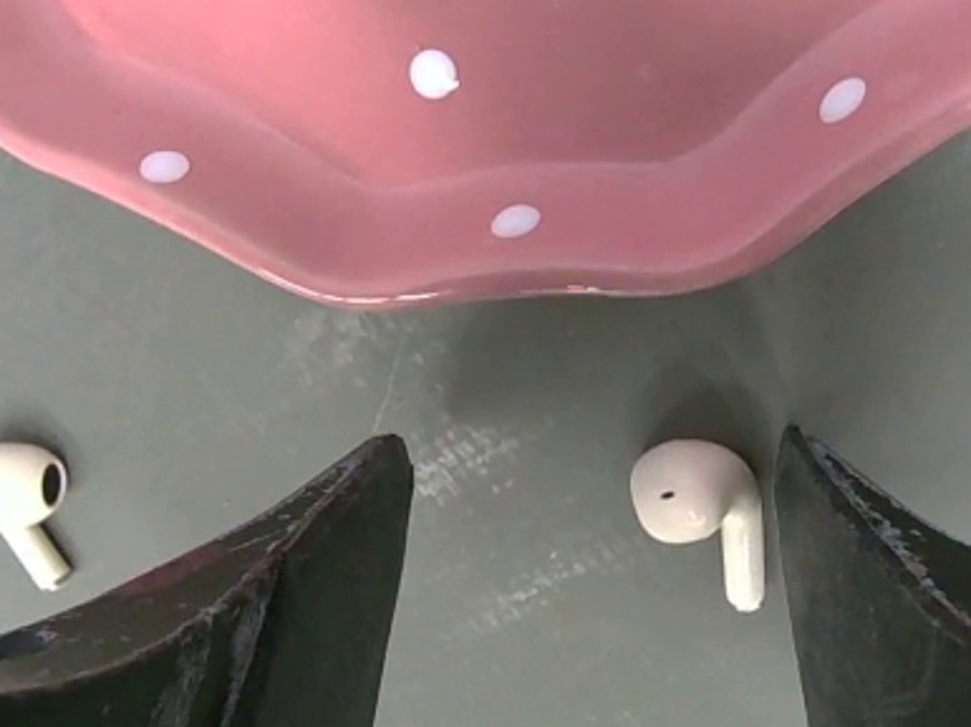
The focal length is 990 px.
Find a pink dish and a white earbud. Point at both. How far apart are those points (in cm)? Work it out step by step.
Pink dish: at (412, 3), depth ≈ 12.9 cm
White earbud: at (694, 490), depth ≈ 14.4 cm
Offset in the image plane ≈ 7.7 cm
Depth offset = 14.4 − 12.9 = 1.5 cm
Straight-line distance = √(offset in the image plane² + depth offset²) = √(7.7² + 1.5²) = 7.8 cm
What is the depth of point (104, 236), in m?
0.162
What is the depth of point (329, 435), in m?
0.166
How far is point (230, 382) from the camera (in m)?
0.167
